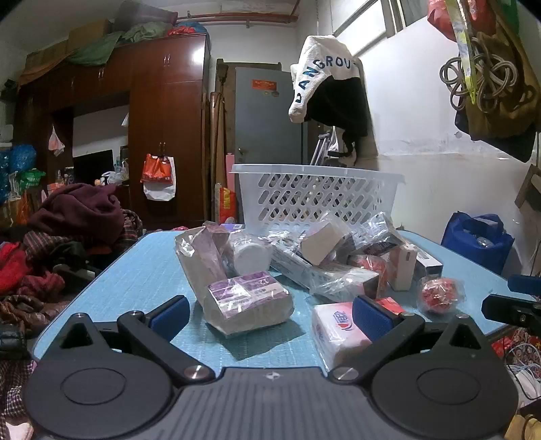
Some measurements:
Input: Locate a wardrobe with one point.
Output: <162, 118>
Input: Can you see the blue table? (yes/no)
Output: yes
